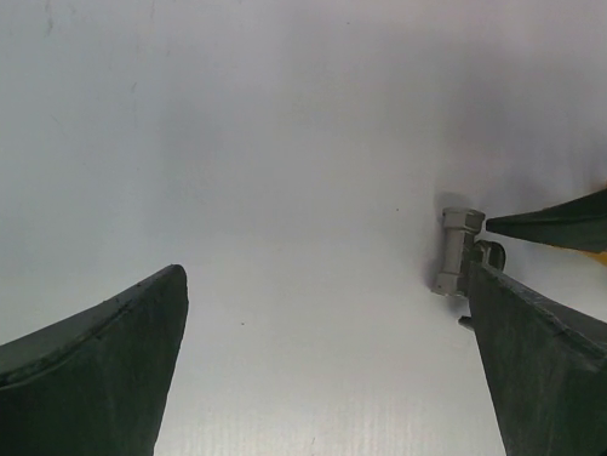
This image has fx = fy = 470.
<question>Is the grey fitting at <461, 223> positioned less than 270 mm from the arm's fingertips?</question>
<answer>yes</answer>
